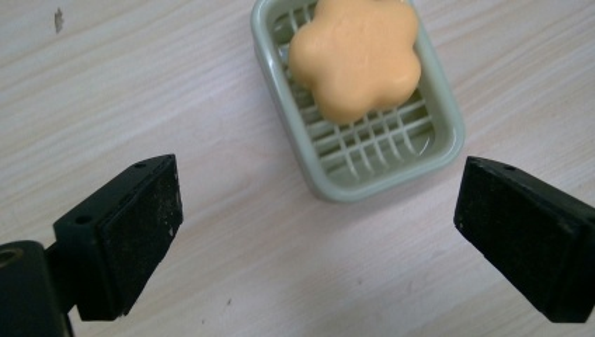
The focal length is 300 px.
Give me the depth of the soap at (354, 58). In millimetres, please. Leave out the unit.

146

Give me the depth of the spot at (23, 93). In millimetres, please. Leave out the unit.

187

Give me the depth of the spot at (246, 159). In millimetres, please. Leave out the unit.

186

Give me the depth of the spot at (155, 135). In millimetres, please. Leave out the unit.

186

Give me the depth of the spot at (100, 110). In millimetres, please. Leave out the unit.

186

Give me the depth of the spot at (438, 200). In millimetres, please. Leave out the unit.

186

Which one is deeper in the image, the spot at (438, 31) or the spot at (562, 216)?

spot at (438, 31)

